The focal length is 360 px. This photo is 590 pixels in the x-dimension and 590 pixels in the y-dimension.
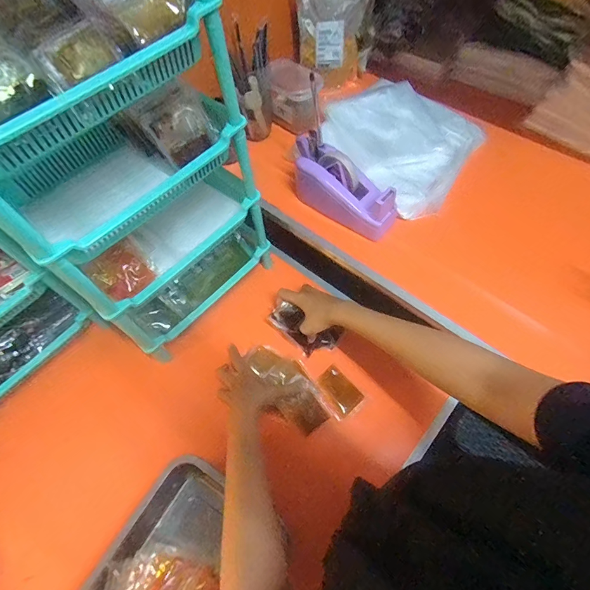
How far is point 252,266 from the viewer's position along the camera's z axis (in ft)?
2.371

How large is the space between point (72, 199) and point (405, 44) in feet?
2.614

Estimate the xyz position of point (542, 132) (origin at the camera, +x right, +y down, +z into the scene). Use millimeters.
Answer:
(514, -336, 754)

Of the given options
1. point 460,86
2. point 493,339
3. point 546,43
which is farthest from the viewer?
point 460,86

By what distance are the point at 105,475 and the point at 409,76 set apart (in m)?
1.099

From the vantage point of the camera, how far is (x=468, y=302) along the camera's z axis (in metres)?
0.633

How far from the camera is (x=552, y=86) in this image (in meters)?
0.700

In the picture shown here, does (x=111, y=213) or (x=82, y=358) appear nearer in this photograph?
(x=111, y=213)

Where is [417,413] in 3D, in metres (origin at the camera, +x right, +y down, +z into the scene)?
(0.202, 0.196, 0.602)

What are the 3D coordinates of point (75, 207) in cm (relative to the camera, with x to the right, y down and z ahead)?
(-29.1, -11.6, 48.3)

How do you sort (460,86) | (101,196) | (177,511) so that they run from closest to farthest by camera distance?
(101,196), (177,511), (460,86)

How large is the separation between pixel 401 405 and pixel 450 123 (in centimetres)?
57.9

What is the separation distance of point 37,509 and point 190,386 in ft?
0.959

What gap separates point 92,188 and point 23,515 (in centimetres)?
51.9

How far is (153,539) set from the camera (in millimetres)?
522

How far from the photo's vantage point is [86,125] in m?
0.447

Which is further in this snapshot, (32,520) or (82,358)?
(82,358)

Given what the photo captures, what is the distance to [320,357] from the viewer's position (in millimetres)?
660

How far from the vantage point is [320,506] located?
1.721 ft

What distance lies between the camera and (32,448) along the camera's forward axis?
24.38 inches

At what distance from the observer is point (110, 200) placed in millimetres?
502

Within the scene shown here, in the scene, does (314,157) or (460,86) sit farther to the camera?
(460,86)

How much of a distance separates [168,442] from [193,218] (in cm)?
41.0
